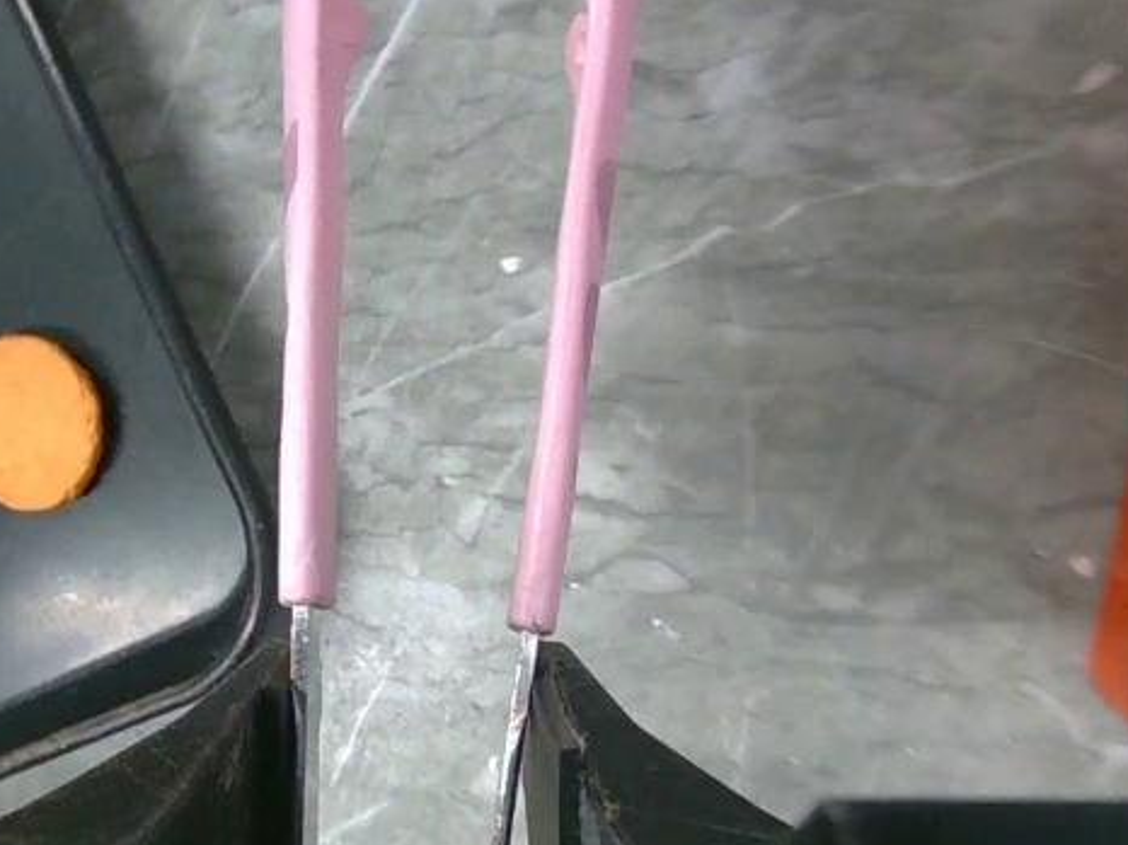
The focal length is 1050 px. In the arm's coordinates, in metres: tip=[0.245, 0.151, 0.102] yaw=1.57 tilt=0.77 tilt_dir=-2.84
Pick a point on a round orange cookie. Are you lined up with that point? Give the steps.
Round orange cookie: pixel (27, 403)
Going straight down, the gripper lands at: (556, 555)
Offset right in the image ≈ -0.130 m
Offset up in the image ≈ 0.034 m
Image right, in the arm's axes = (cos(yaw), sin(yaw)) = (cos(1.57), sin(1.57)) = (0.001, 1.000)
Image up, in the arm's axes = (-sin(yaw), cos(yaw)) = (-1.000, 0.001)
Move = offset right * image right + offset up * image up = -0.130 * (0.001, 1.000) + 0.034 * (-1.000, 0.001) = (-0.034, -0.130) m
New position = tip + move = (0.245, 0.151) + (-0.034, -0.130) = (0.211, 0.021) m
Length of the move = sqrt((-0.034)^2 + (-0.130)^2) = 0.134 m
Lined up (within 0.02 m)? 0.134 >= 0.02, so no
